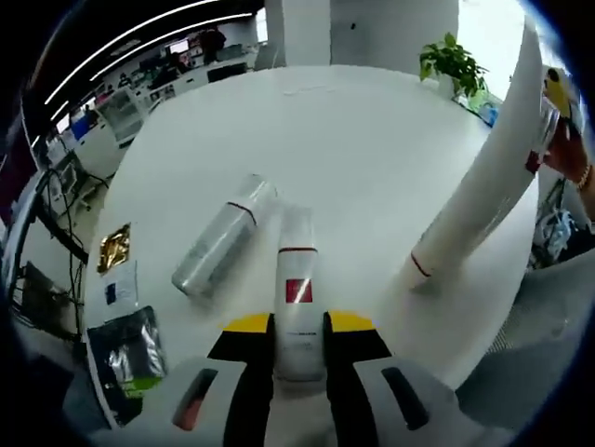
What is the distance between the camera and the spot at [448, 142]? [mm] It's roughly 296mm from the lens.
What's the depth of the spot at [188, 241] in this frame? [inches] Depth: 6.7in.
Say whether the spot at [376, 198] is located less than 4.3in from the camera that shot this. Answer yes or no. no
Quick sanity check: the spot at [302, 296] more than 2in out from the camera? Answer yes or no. yes
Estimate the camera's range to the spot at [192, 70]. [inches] 65.1in, roughly.
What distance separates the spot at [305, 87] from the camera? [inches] It's about 18.7in away.
